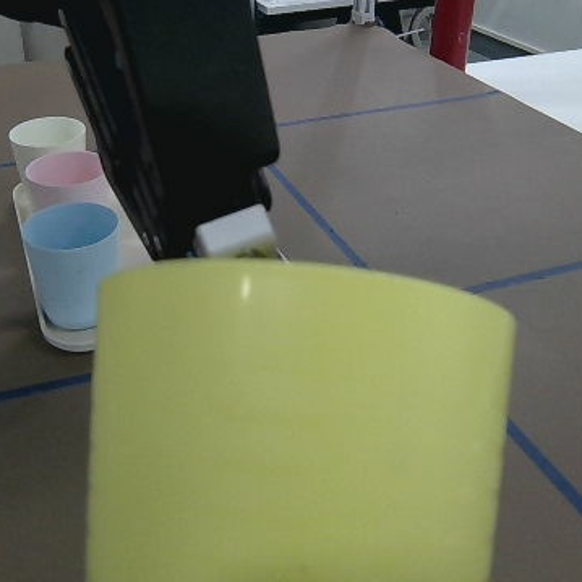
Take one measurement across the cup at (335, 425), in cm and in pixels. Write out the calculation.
True span ≈ 8.5 cm
Edge pixels: (92, 418), (505, 430)
Span in pixels = √((505 − 92)² + (430 − 418)²) = 413 px
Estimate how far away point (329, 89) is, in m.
1.095
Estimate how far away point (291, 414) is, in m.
0.133
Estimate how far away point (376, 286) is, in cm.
13.6
